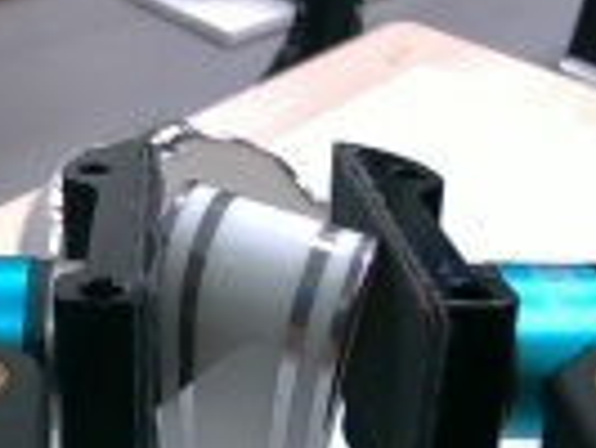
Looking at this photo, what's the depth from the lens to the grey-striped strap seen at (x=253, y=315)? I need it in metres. 0.093
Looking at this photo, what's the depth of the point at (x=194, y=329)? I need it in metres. 0.093
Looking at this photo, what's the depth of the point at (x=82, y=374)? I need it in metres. 0.079
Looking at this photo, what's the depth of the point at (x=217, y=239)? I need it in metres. 0.094
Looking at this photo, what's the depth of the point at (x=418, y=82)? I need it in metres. 0.746
